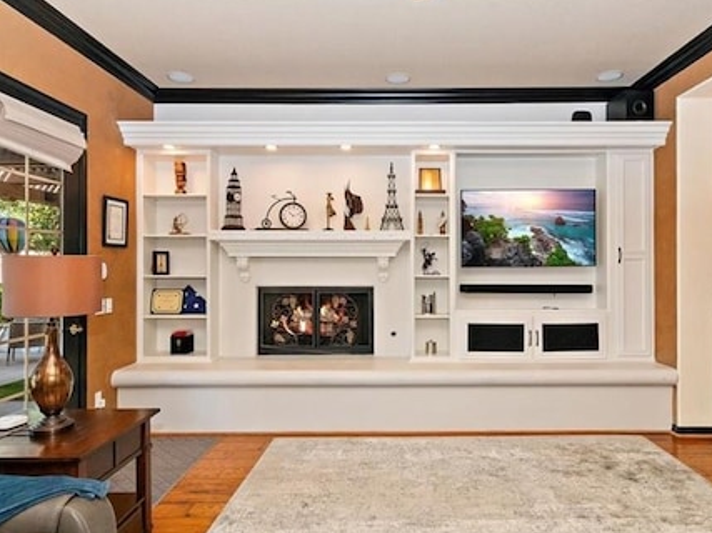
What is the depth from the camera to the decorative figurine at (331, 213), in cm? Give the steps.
Opposite edges: (330, 192), (329, 230)
True size parallel to the image plane ≈ 33.8 cm
Apparent size = sqrt((330 - 329)^2 + (230 - 192)^2) = 38 px
Focal length ≈ 570 px
Depth = focal length * true size / apparent size = 570 * 33.8 / 38 = 507.0 cm
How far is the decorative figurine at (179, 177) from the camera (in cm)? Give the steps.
Opposite edges: (180, 159), (181, 194)
True size parallel to the image plane ≈ 29.8 cm
Apparent size = sqrt((181 - 180)^2 + (194 - 159)^2) = 35 px
Depth = focal length * true size / apparent size = 570 * 29.8 / 35 = 485.3 cm
